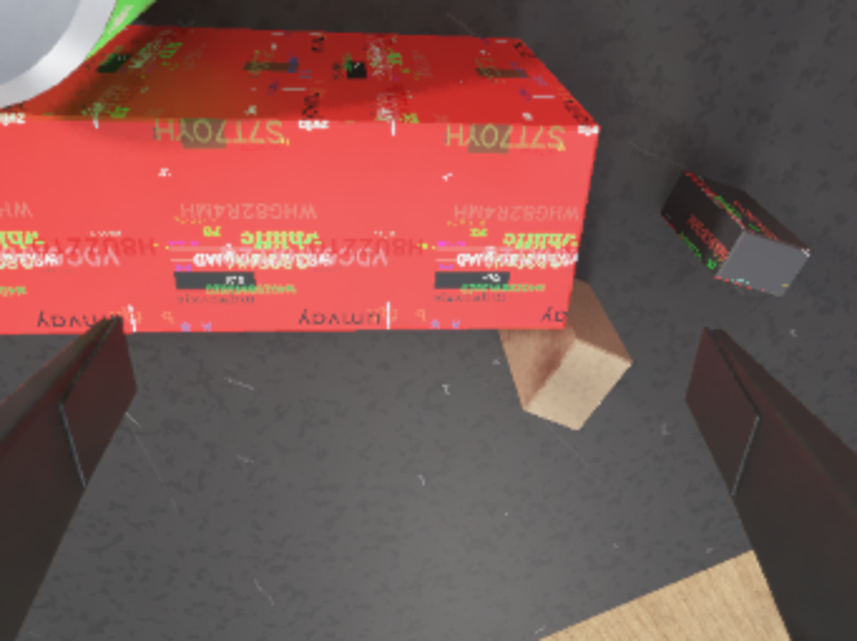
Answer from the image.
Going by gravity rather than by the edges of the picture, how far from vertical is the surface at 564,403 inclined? 90°
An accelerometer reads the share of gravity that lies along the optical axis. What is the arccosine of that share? 33°
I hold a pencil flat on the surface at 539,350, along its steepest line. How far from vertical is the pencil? 0°
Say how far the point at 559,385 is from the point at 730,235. 3 in
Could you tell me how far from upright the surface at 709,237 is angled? 0°
